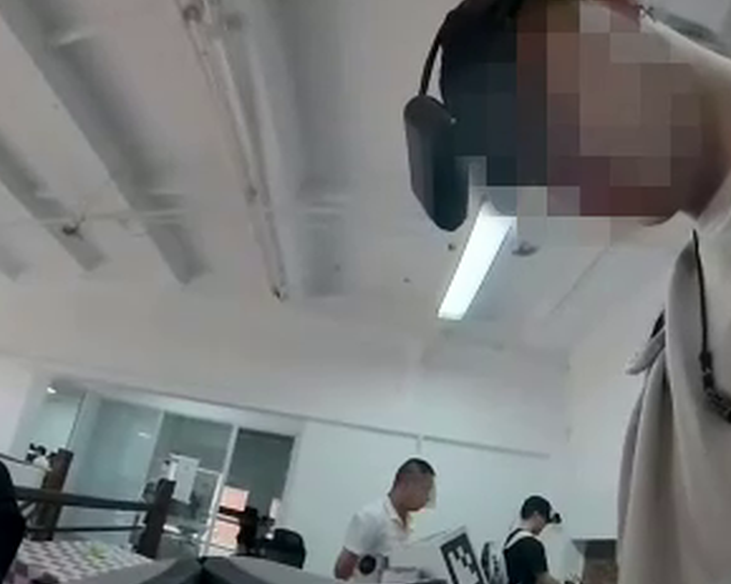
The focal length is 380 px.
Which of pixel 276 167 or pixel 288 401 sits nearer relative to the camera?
pixel 276 167

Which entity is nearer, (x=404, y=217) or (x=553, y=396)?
(x=404, y=217)

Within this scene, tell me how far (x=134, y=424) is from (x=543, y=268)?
17.290 feet

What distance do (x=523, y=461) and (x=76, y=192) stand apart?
4849mm

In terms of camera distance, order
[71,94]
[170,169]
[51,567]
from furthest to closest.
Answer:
[170,169] > [71,94] > [51,567]

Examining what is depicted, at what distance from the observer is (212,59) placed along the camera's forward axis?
188.8cm

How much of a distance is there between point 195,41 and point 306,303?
272.7 centimetres

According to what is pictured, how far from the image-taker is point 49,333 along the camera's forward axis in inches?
146.42

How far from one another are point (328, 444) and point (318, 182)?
2366 millimetres

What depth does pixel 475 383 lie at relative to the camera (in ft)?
12.251

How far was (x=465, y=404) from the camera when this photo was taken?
363.0cm

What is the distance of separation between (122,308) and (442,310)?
3.607 m

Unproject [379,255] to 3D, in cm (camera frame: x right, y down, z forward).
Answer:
(11.9, -30.7, 340.6)

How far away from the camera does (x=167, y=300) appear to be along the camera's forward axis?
4.092 m

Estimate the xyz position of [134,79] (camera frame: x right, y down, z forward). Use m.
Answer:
(-1.351, -1.495, 2.120)

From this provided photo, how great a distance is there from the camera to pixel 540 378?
12.426 ft

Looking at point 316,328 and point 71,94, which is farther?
point 316,328

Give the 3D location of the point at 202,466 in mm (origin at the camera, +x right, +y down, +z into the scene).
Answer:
(-2082, 2381, 4480)

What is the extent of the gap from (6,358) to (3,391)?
47.6 cm

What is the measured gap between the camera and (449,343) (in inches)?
155.05

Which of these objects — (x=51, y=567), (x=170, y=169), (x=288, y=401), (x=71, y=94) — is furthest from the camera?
(x=288, y=401)

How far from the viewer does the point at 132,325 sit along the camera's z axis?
3.917 m

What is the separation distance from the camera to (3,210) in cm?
292.4
